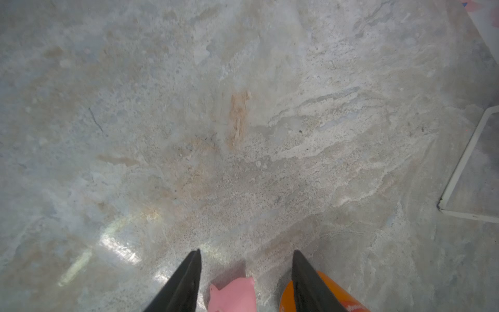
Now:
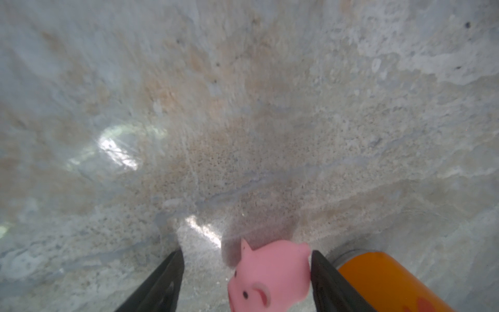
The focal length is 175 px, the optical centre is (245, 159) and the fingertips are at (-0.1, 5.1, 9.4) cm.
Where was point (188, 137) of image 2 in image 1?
[166, 229]
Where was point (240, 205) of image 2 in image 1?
[203, 261]
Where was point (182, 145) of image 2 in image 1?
[163, 234]
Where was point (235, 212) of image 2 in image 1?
[202, 266]
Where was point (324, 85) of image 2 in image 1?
[233, 181]
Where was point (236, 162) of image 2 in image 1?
[195, 235]
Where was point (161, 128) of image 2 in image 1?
[151, 229]
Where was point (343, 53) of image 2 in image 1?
[238, 165]
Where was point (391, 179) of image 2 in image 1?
[300, 217]
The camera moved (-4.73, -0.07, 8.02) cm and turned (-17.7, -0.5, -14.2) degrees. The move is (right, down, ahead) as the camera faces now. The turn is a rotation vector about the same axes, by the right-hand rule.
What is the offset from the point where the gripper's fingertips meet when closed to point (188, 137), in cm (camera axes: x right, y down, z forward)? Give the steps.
Same point in image 1: (166, 229)
Lens distortion: small
Corrected for the turn = (166, 229) rotated by (17.7, 0.5, 14.2) degrees = (165, 152)
Shift in x = 165 - 188 = -23 px
Pixels from centre = 165 - 245 = -80 px
Depth = (focal length × move right - pixels from centre × move ahead) / shift = (175 × (-4.73) - (-80) × 8.02) / (-23) = (-827.75 - (-641.6)) / (-23) = -186.15 / (-23) = 8.1 cm
Right of the camera = (x - centre x) × depth / focal length = (188 - 245) × 8.1 / 175 = -2.6 cm
Down from the camera = (y - centre y) × depth / focal length = (137 - 159) × 8.1 / 175 = -1.0 cm
From the fingertips = (right, down, depth) - fingertips = (-2.6, -1.0, 8.1) - (-0.1, 5.1, 9.4) = (-2.5, -6.1, -1.3) cm
Would the fingertips close on that exact spot? no
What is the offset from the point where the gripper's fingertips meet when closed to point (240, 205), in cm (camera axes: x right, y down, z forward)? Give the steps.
Same point in image 1: (203, 261)
Lens distortion: small
Corrected for the turn = (203, 261) rotated by (17.7, 0.5, 14.2) degrees = (194, 187)
Shift in x = 194 - 240 = -46 px
Pixels from centre = 194 - 245 = -51 px
Depth = (focal length × move right - pixels from centre × move ahead) / shift = (175 × (-4.73) - (-51) × 8.02) / (-46) = (-827.75 - (-409.02)) / (-46) = -418.73 / (-46) = 9.1 cm
Right of the camera ≈ -0.3 cm
Down from the camera ≈ 2.2 cm
From the fingertips = (right, down, depth) - fingertips = (-0.3, 2.2, 9.1) - (-0.1, 5.1, 9.4) = (-0.2, -2.9, -0.3) cm
Would the fingertips close on that exact spot? no
